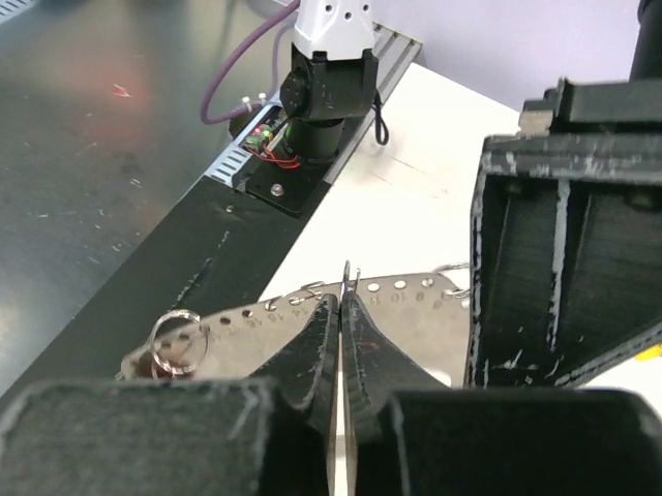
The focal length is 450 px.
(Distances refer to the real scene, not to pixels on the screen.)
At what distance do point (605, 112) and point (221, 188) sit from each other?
0.424 m

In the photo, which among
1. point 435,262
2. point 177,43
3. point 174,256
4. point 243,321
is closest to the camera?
point 243,321

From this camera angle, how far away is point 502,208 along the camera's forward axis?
0.425ft

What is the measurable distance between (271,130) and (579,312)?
18.74 inches

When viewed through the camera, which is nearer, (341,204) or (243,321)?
(243,321)

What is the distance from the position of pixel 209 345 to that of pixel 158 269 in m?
0.094

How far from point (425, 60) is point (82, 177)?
541 mm

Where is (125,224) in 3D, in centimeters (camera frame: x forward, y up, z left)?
(44.6, 2.3, 20.2)

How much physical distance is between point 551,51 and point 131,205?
0.598 metres

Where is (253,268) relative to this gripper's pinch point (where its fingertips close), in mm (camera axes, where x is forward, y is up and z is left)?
(296, -1, 80)

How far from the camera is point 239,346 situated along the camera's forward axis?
39.2 centimetres

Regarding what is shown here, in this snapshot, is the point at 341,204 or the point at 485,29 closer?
the point at 341,204

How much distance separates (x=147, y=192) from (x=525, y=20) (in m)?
0.554

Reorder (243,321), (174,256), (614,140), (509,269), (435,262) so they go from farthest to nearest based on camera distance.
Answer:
1. (435,262)
2. (174,256)
3. (243,321)
4. (509,269)
5. (614,140)

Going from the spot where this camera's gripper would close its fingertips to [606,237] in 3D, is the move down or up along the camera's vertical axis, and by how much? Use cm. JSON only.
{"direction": "up", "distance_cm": 2.2}

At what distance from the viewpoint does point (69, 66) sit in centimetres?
54.3

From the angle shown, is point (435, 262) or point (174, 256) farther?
point (435, 262)

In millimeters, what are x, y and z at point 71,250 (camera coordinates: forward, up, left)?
(421, -2, 241)

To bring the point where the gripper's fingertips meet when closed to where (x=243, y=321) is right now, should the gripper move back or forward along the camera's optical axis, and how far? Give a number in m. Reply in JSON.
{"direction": "forward", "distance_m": 0.255}

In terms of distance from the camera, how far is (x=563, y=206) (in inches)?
4.44

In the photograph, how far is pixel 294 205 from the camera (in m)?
0.489

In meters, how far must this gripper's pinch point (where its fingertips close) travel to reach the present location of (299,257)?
0.314

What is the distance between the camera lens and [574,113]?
11.4 cm

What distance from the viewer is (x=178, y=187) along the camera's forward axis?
18.88 inches

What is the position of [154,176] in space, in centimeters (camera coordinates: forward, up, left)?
(48.2, 7.7, 18.8)

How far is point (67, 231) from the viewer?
430 millimetres

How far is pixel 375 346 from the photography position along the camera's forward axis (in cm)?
9.7
